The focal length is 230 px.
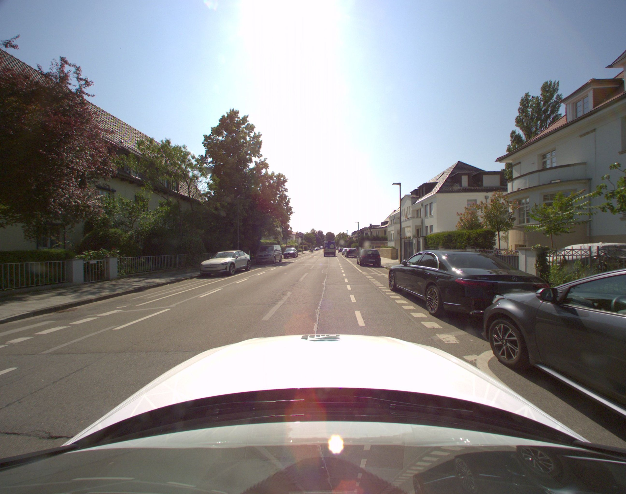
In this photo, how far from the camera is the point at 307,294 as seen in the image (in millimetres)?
7478

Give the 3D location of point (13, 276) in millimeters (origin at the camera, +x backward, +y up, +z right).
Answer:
(-8272, -1063, -10719)

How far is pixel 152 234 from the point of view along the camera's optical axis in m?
15.4

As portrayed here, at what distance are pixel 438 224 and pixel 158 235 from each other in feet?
94.8

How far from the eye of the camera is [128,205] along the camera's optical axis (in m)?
16.0

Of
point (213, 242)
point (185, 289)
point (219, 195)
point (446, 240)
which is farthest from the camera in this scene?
point (219, 195)

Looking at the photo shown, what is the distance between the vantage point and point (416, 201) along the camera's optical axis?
3719 centimetres

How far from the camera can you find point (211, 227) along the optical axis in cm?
2532

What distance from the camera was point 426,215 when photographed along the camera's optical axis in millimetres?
32746

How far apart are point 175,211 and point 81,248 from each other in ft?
18.8

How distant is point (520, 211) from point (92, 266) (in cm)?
2615

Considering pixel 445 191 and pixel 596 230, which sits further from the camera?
pixel 445 191

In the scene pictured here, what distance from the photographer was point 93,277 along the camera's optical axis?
1230cm

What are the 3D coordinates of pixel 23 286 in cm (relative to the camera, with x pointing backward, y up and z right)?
(-861, -149, -1081)

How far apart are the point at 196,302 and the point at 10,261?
24.7 ft

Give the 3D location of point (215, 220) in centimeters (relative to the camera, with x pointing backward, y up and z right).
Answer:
(-2558, 272, -1110)

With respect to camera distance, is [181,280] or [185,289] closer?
[185,289]

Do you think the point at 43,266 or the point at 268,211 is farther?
the point at 268,211

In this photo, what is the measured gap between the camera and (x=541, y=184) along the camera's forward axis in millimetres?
14080

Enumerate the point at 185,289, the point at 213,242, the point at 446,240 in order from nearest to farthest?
the point at 185,289 < the point at 446,240 < the point at 213,242

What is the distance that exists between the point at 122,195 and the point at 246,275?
35.4 ft

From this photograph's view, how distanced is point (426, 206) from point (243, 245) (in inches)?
996

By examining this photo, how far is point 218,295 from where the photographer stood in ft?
25.2
